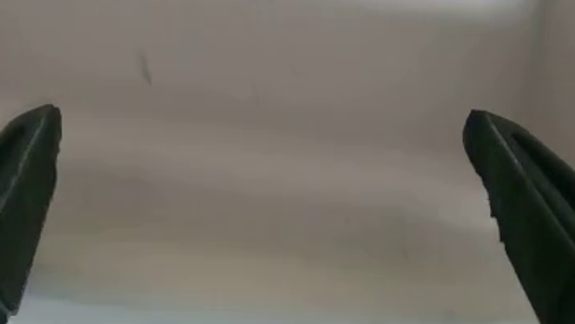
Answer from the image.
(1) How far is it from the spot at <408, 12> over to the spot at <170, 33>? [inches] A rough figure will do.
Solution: 5
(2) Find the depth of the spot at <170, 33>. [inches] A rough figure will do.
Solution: 11
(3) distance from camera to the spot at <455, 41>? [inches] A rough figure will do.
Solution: 12
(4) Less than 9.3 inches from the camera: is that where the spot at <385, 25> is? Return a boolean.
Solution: False
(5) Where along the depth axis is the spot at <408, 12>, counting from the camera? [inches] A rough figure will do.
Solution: 12
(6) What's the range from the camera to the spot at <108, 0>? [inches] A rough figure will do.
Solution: 11
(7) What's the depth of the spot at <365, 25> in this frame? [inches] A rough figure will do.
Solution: 12
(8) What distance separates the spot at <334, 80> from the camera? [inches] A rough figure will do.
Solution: 12
